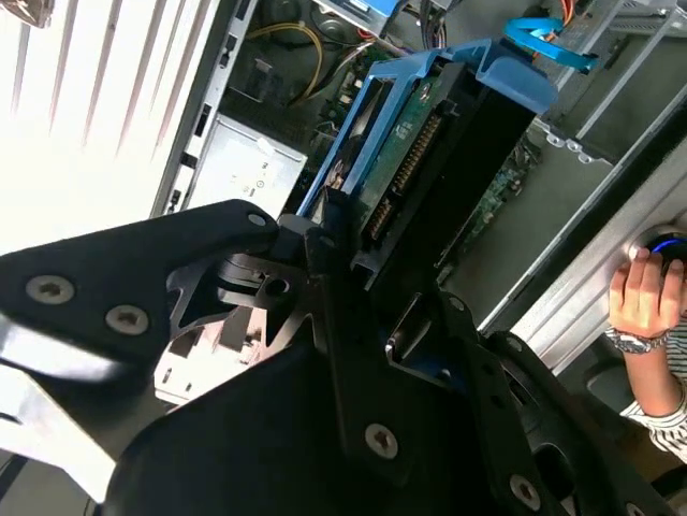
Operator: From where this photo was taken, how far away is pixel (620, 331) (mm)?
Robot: 640
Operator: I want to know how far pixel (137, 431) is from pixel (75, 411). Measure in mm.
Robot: 9
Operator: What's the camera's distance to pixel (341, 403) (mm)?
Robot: 68
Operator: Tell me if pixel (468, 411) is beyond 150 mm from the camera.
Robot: no
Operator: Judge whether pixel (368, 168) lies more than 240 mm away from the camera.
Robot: no
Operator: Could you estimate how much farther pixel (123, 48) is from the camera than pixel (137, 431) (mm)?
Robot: 392
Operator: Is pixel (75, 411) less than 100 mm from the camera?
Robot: yes
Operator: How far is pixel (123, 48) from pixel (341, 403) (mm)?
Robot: 516
